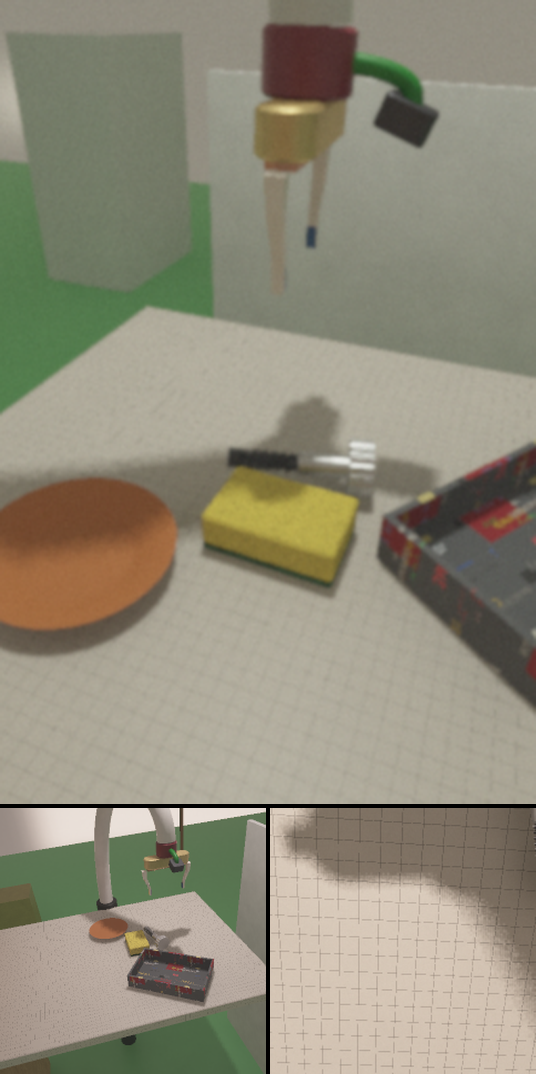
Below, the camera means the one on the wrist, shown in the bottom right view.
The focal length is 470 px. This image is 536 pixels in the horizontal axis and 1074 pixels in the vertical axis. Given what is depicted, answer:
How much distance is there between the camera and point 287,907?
0.952ft

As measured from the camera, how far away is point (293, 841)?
10.75 inches

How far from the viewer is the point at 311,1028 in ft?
1.069

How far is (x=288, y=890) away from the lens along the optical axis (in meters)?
0.286

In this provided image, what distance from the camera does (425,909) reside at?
0.287 m

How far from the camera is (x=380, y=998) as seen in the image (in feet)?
1.032

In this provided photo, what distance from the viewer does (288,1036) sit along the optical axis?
32.9cm

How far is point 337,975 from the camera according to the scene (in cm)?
30.8

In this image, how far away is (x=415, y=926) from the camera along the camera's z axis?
11.50 inches

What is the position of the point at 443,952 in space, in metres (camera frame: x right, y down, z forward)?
(0.026, 0.007, 0.299)

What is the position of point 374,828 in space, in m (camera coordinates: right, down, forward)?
(-0.016, -0.065, 0.268)

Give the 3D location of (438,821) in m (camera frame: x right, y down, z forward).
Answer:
(0.021, -0.069, 0.265)
